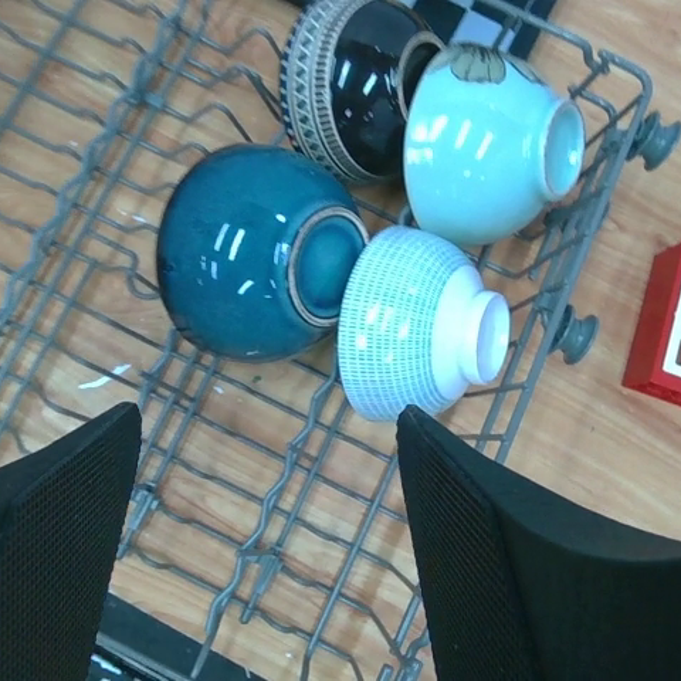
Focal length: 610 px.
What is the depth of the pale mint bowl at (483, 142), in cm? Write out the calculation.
Physical size ≈ 9.9 cm
Edge pixels: (407, 117), (570, 189)
Size in pixels = √((570 - 407)² + (189 - 117)²) = 178 px
Distance = focal length × physical size / size in pixels = 610 × 9.9 / 178 = 33.9 cm
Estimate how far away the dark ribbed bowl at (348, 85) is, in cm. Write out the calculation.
Physical size ≈ 7.1 cm
Edge pixels: (282, 62), (406, 102)
Size in pixels = √((406 - 282)² + (102 - 62)²) = 130 px
Distance = focal length × physical size / size in pixels = 610 × 7.1 / 130 = 33.3 cm
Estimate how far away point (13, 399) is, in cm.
37.8
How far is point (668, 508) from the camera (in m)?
0.386
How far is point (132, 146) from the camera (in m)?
0.408
